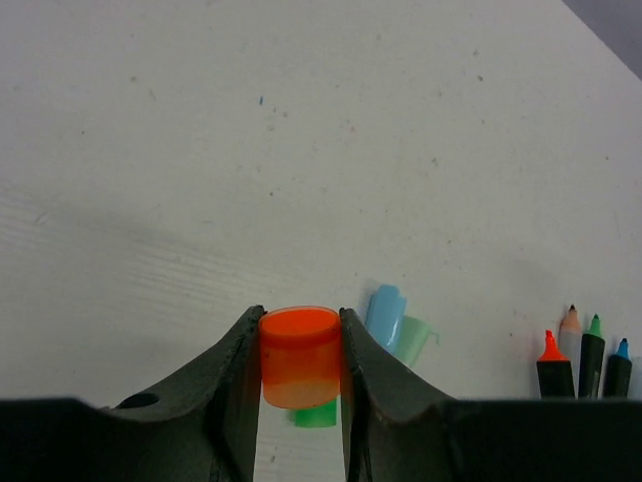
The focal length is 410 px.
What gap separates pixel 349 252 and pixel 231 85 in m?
0.135

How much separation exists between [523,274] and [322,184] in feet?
0.752

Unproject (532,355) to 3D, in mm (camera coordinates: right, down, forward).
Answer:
(197, 107, 372)

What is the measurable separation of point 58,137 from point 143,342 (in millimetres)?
113

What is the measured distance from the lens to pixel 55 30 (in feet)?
0.713

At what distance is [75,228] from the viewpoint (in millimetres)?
206

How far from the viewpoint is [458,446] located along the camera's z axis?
32mm

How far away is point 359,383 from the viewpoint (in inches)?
3.21

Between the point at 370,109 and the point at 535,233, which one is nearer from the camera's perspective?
the point at 370,109

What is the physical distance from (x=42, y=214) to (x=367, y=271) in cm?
19.5

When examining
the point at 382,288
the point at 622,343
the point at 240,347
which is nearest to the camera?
the point at 240,347

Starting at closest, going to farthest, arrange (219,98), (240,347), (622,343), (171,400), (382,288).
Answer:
1. (171,400)
2. (240,347)
3. (219,98)
4. (382,288)
5. (622,343)

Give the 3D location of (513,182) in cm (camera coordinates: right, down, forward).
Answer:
(19.2, -5.8, 40.0)

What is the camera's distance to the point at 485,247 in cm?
36.3

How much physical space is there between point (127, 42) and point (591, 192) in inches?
19.63

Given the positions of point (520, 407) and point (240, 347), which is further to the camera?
point (240, 347)

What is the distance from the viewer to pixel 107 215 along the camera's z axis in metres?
0.215

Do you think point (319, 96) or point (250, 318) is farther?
point (319, 96)

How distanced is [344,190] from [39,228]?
0.183m

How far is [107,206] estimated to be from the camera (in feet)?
0.707

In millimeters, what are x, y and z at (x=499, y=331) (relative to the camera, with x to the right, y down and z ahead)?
(158, 80, 354)

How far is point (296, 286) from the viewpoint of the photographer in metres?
0.262

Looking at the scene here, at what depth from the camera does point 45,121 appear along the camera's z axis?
208mm
